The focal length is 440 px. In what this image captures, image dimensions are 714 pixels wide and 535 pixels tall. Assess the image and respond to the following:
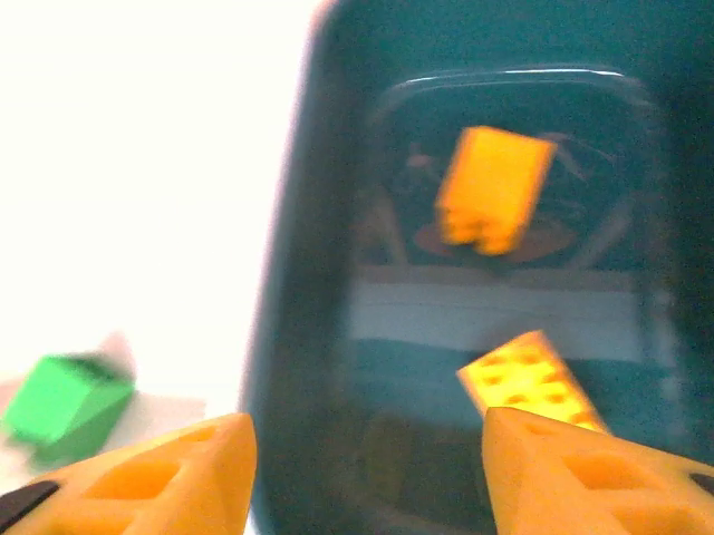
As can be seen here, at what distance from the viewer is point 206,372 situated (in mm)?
215

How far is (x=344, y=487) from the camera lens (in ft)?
0.59

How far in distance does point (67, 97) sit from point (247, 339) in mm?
217

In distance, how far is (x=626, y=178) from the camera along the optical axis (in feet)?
0.64

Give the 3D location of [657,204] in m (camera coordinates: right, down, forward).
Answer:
(0.130, -0.029, 0.189)

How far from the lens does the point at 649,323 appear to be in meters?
0.18

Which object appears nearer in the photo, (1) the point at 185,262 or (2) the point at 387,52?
(2) the point at 387,52

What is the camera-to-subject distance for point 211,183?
24.5cm

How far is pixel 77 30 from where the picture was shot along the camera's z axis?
0.31m

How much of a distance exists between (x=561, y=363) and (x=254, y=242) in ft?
0.51

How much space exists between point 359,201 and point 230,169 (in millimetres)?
81

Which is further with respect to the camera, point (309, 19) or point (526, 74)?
point (309, 19)

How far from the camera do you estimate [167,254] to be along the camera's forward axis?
238mm

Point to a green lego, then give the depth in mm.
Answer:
(67, 407), 189 mm

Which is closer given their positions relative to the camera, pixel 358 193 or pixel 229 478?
pixel 229 478

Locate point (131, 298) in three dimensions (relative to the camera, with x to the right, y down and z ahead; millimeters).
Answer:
(-121, 14, 235)

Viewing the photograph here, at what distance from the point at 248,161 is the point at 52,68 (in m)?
0.18

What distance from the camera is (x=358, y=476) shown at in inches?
7.24
